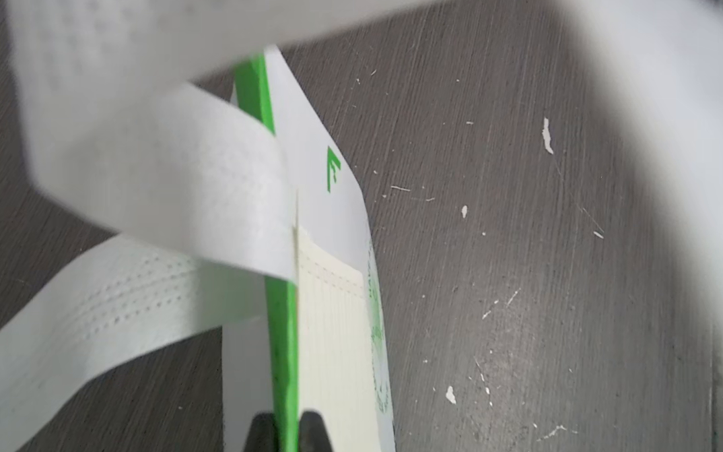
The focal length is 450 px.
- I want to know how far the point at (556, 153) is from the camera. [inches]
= 17.3
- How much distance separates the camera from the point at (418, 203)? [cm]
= 39.6
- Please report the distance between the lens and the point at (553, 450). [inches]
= 14.5
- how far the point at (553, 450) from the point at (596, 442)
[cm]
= 3.3
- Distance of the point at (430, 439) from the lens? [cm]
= 34.8
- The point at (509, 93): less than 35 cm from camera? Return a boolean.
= false
